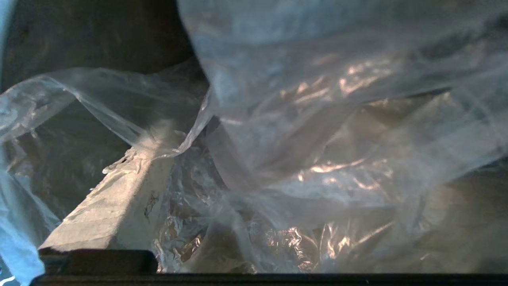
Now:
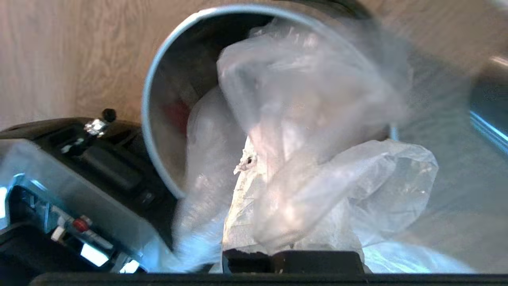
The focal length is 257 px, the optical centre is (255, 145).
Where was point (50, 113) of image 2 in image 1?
out of view
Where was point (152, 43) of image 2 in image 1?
out of view
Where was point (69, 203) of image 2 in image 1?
out of view
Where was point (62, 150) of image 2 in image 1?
out of view
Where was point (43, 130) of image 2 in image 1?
out of view
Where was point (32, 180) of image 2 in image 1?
out of view
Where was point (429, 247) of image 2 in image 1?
out of view
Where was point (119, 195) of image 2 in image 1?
out of view
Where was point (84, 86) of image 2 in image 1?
out of view
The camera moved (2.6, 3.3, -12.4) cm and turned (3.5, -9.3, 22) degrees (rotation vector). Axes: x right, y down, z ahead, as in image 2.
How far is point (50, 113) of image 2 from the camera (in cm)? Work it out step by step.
Match in image 1: out of view, so can't triangulate
Depth ≈ 69.1 cm
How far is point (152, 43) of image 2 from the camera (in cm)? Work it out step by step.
Match in image 1: out of view, so can't triangulate
Depth ≈ 50.3 cm
